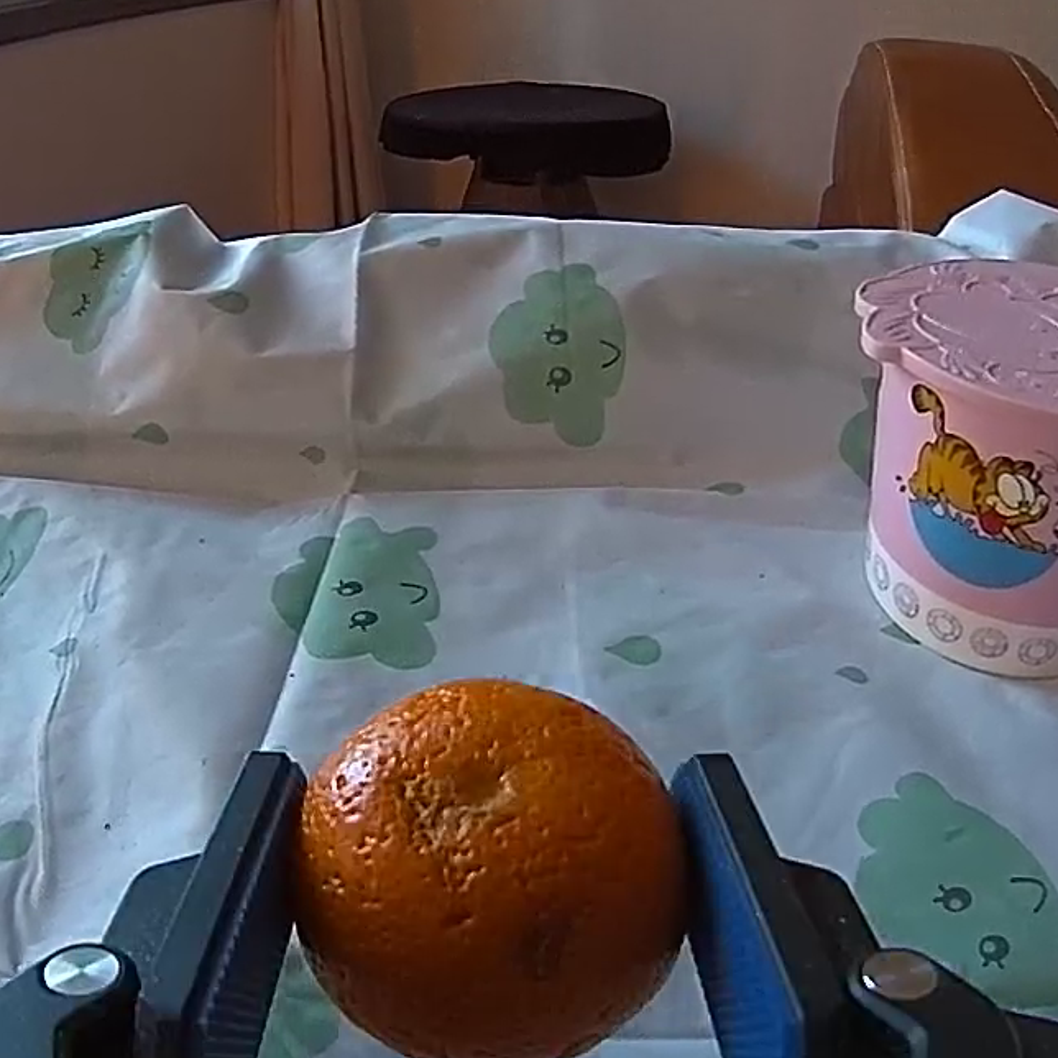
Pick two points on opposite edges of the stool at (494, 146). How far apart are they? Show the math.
True size ≈ 59.0 cm
Edge pixels: (379, 142), (671, 154)
Apparent size = √((671 - 379)² + (154 - 142)²) = 292 px
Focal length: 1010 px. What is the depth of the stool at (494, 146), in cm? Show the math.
Distance = focal length × true size / apparent size = 1010 × 59.0 / 292 = 204.1 cm
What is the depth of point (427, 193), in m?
2.352
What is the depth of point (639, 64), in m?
2.211
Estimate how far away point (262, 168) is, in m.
2.212
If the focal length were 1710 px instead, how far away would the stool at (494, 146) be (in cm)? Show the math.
Distance = focal length × true size / apparent size = 1710 × 59.0 / 292 = 345.5 cm
